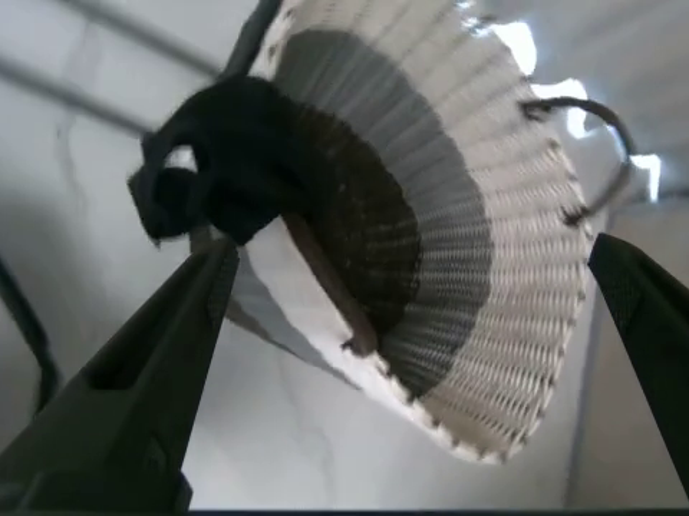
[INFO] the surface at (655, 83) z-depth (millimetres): 1081
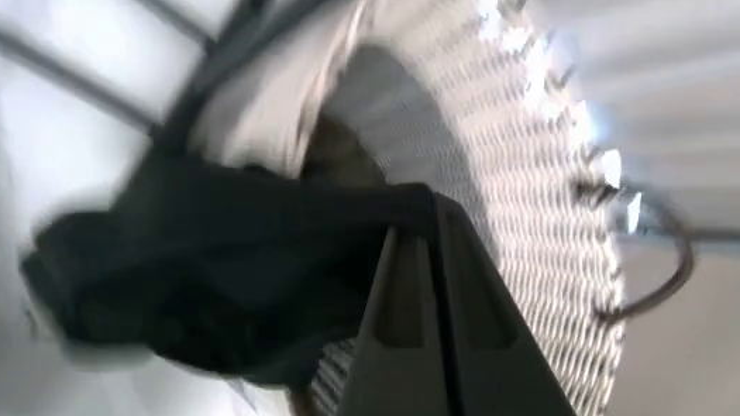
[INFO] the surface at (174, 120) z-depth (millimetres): 632
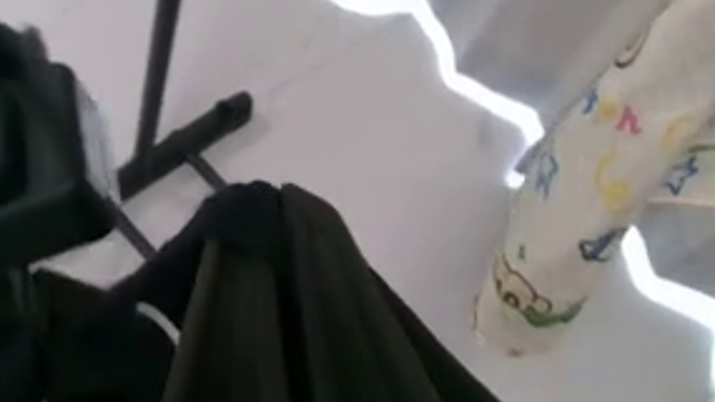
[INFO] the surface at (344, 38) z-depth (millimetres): 1356
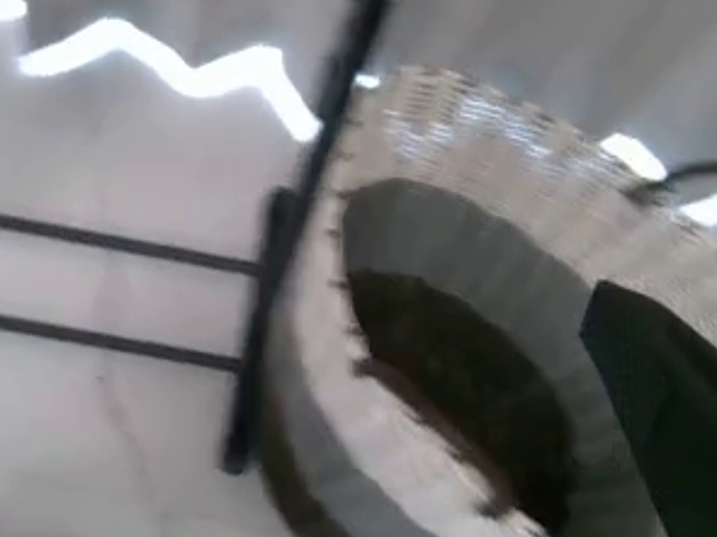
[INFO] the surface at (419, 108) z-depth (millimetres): 801
